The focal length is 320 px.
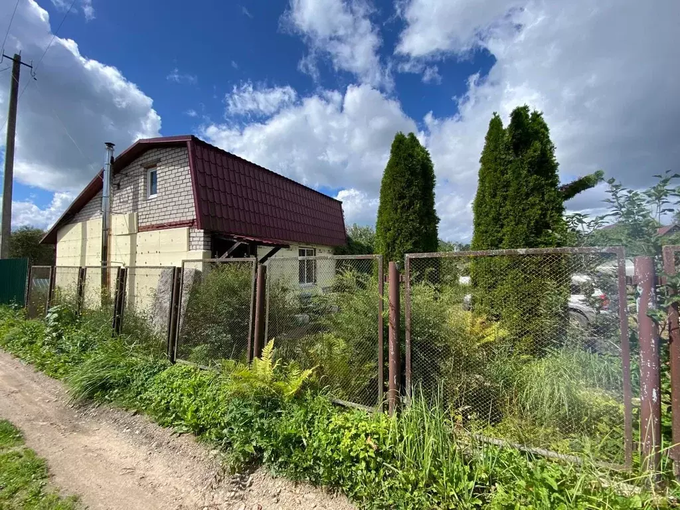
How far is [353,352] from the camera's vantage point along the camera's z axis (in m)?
3.81

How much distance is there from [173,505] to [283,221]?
10133 mm

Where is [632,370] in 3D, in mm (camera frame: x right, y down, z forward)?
(2316, 918, 2572)

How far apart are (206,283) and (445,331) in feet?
13.2

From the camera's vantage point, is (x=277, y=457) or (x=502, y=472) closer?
(x=502, y=472)

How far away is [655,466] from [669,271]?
4.42ft

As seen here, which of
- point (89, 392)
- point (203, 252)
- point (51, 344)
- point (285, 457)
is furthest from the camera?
point (203, 252)

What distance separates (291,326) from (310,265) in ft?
21.9

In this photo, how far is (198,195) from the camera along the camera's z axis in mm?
8773

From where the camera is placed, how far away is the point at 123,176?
11.0 meters

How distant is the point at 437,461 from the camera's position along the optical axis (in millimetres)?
2584

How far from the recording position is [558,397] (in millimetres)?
2957

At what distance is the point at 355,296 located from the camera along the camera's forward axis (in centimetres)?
397

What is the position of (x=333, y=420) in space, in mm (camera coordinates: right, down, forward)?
(-65, 1546, 3031)

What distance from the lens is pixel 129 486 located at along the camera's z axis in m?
2.92

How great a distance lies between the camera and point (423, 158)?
350 inches

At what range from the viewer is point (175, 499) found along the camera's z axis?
2770mm

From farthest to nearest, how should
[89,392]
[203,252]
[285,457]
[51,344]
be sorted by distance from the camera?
[203,252]
[51,344]
[89,392]
[285,457]

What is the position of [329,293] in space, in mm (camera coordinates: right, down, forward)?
(-135, 508, 4250)

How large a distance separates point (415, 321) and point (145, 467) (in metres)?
3.12

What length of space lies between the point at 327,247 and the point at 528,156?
10.1 m

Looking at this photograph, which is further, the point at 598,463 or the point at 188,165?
the point at 188,165

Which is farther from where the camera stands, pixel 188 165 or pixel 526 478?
pixel 188 165
